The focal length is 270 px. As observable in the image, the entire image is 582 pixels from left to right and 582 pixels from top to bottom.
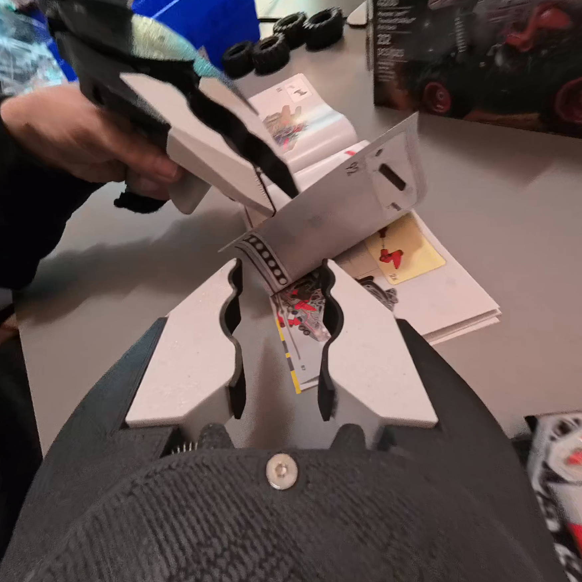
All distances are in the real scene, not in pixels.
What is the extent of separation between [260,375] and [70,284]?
25.6 cm

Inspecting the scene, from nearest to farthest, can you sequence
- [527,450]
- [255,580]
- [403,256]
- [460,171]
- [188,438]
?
[255,580] → [188,438] → [527,450] → [403,256] → [460,171]

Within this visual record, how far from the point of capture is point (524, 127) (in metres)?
0.213

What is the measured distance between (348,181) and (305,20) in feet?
1.367

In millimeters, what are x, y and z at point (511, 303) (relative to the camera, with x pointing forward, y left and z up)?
(161, -128, -7)

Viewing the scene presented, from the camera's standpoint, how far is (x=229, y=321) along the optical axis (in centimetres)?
10.2

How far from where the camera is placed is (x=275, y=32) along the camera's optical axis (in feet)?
1.292

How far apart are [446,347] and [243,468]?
147 mm

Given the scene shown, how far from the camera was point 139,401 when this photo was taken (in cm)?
6.5

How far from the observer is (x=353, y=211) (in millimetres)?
159

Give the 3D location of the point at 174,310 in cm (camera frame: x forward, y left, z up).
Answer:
(9.4, 4.2, -0.7)

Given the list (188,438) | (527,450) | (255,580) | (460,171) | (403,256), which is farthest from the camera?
(460,171)

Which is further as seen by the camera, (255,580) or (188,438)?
(188,438)

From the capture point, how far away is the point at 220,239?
0.833 ft

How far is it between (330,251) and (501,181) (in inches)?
5.46

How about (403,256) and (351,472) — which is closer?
(351,472)

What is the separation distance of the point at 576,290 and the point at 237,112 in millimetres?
224

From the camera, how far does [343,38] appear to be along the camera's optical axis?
1.217 feet

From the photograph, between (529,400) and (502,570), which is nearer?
(502,570)

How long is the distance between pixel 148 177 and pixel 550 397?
0.809 ft

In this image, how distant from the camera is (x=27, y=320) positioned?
279 mm

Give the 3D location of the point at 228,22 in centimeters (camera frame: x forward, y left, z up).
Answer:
(40.1, 9.8, 41.6)

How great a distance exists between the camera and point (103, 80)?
122 millimetres
